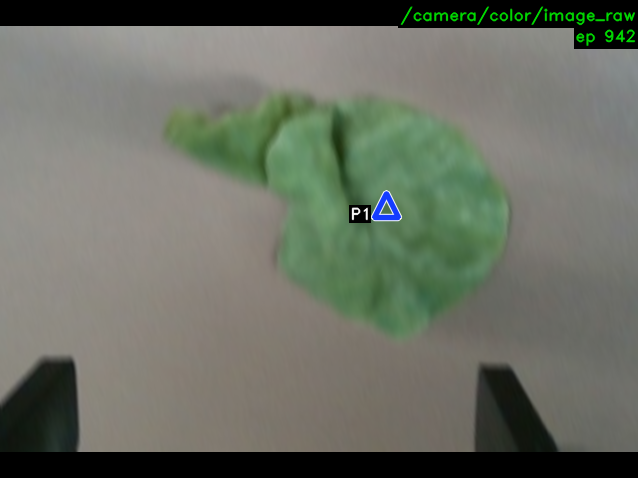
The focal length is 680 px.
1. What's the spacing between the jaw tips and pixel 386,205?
about 138 millimeters
